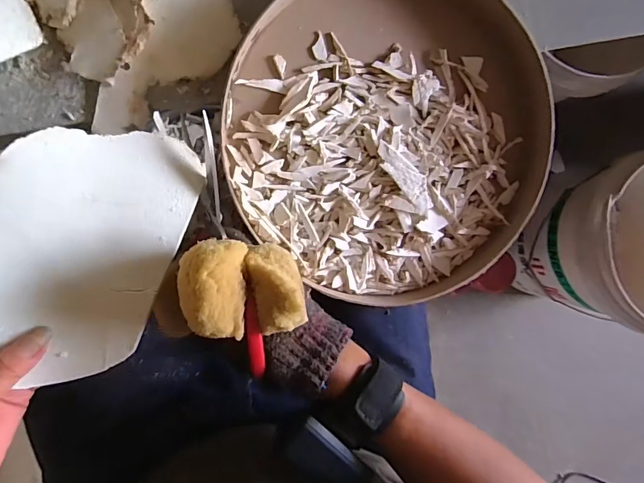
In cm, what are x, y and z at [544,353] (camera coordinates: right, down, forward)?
(49.0, 24.7, 101.7)

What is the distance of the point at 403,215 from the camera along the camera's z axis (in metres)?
0.422

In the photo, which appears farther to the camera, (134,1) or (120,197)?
(134,1)

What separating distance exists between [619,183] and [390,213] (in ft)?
1.478

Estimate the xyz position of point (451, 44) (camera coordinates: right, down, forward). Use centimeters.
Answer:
(12.3, -18.9, 41.2)

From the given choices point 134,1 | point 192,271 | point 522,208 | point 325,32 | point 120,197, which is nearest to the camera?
point 192,271

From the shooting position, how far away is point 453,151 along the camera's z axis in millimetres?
434

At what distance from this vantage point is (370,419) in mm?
288

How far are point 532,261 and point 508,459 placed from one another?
0.615 m

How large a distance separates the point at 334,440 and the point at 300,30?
33.5 centimetres

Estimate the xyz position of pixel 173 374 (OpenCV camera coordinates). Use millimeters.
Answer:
(-143, 126, 411)

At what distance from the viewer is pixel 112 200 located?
27.9 centimetres

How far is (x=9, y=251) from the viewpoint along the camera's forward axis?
262mm

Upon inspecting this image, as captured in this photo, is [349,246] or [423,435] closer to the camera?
[423,435]

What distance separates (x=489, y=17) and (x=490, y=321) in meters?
0.741

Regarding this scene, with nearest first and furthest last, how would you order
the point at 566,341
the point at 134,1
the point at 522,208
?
1. the point at 134,1
2. the point at 522,208
3. the point at 566,341

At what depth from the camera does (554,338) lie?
1.016 metres

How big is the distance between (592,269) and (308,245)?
508mm

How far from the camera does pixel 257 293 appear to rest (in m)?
0.272

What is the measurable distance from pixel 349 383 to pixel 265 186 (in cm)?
19.1

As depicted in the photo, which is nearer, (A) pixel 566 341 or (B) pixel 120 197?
(B) pixel 120 197

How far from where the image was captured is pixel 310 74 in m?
0.387

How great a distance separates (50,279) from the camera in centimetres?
27.2
